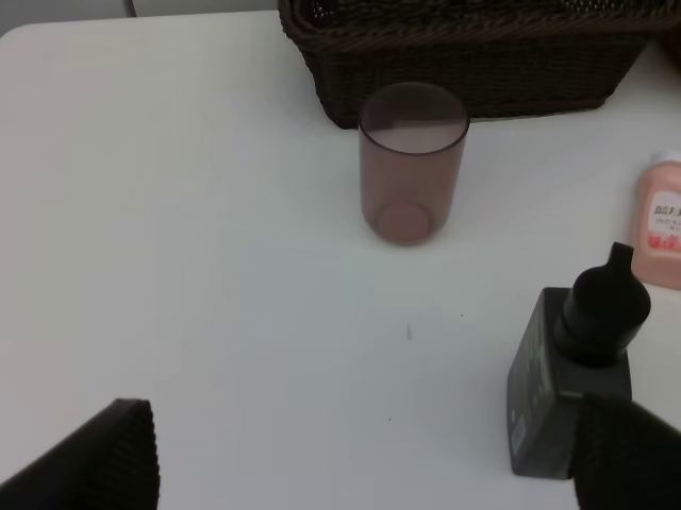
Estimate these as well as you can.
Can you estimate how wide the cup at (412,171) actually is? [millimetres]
61 mm
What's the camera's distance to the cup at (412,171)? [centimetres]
37.5 cm
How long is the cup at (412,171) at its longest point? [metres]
0.106 m
